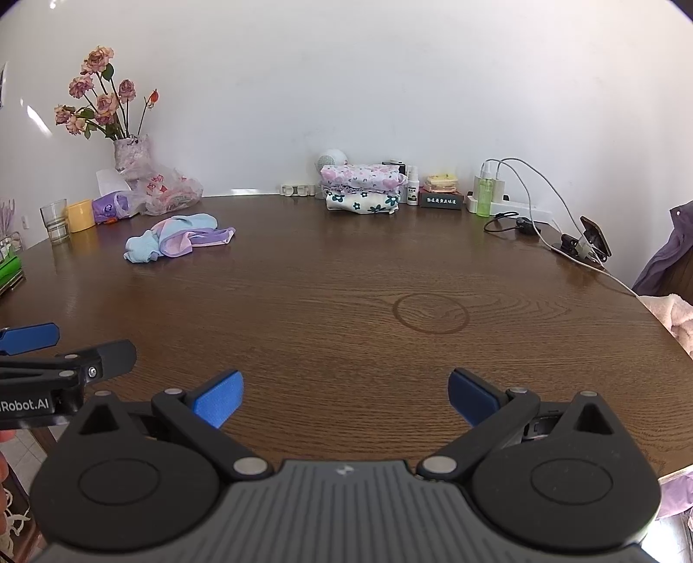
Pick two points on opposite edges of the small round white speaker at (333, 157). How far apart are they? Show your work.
Real span: about 7.7 cm
Opposite edges: (315, 163), (345, 154)
Span in the image = sqrt((345 - 315)^2 + (163 - 154)^2) = 31 px
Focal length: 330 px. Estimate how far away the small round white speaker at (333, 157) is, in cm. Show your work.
Distance from the camera = focal length * real span / span in the image = 330 * 7.7 / 31 = 82.0 cm
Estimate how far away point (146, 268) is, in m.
0.416
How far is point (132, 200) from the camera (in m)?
0.707
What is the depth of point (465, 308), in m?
0.322
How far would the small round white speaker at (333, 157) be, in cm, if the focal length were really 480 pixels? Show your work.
Distance from the camera = focal length * real span / span in the image = 480 * 7.7 / 31 = 119.2 cm
